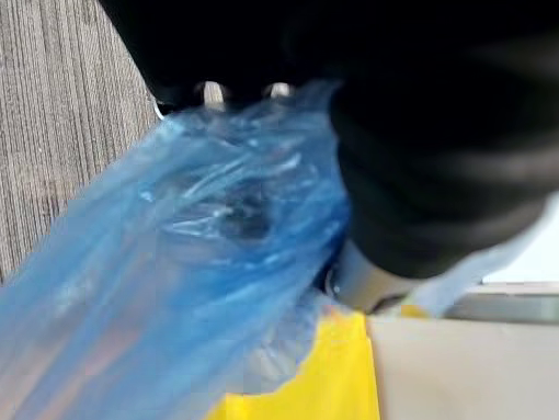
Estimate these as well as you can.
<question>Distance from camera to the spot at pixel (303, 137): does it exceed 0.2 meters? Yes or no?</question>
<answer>no</answer>
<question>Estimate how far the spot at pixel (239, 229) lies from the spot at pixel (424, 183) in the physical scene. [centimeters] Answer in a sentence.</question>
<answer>Taking depth into account, the spot at pixel (424, 183) and the spot at pixel (239, 229) are 6 centimeters apart.</answer>
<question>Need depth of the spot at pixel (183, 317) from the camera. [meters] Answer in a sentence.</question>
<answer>The distance from the camera to the spot at pixel (183, 317) is 0.11 meters.</answer>
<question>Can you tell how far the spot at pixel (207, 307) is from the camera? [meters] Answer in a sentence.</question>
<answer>From where the picture was taken, the spot at pixel (207, 307) is about 0.11 meters away.</answer>
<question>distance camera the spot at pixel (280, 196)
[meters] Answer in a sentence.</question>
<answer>The range from the camera to the spot at pixel (280, 196) is 0.11 meters.</answer>
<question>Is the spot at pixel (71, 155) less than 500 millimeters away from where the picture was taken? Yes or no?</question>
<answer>no</answer>
